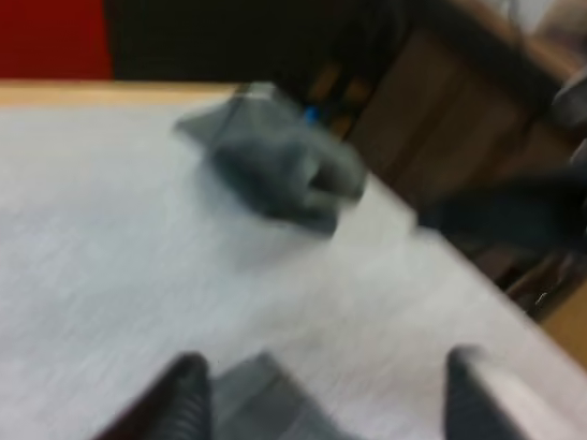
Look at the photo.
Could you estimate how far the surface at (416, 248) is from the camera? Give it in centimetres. Roughly 65 centimetres
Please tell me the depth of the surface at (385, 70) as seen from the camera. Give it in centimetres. Roughly 158 centimetres
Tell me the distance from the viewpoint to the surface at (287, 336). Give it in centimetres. Roughly 47 centimetres
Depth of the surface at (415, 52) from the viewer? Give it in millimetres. Roughly 1503 millimetres
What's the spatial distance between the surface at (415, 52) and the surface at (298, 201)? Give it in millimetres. Roughly 1033 millimetres
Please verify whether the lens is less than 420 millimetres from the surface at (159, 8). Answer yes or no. No
